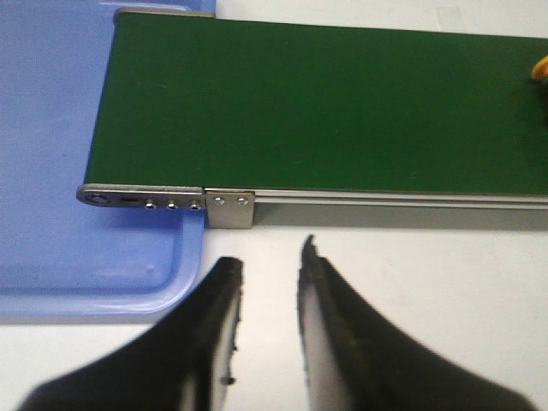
Q: Please verify whether the lens is less than 0.5 meters from pixel (194, 166).
A: No
B: Yes
A: B: Yes
Q: How far does the camera sit from pixel (219, 80)?
A: 1.053 meters
B: 0.464 meters
C: 0.308 meters
D: 0.699 meters
A: C: 0.308 meters
Q: Answer this for the image: pixel (113, 162) closer to the camera than pixel (416, 282)?
A: No
B: Yes
A: B: Yes
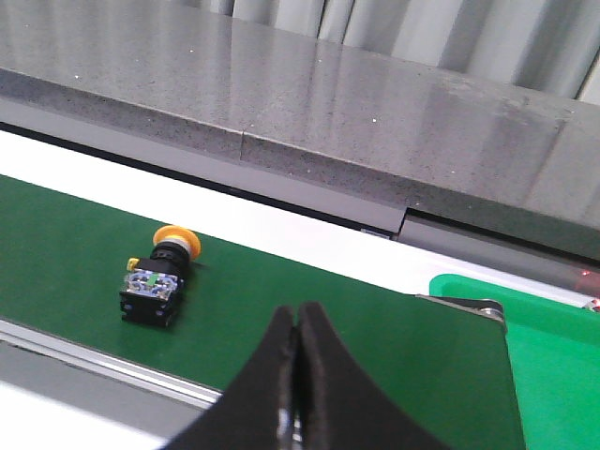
Q: Please verify whether the lens is less than 1.4 meters from pixel (229, 13).
A: Yes
B: No
A: A: Yes
Q: How far does the camera sit from pixel (575, 202)?
A: 0.522 meters
B: 0.159 meters
C: 0.351 meters
D: 0.236 meters
A: A: 0.522 meters
Q: Answer this for the image: pixel (254, 419) closer to the camera than pixel (201, 176)?
A: No
B: Yes
A: B: Yes
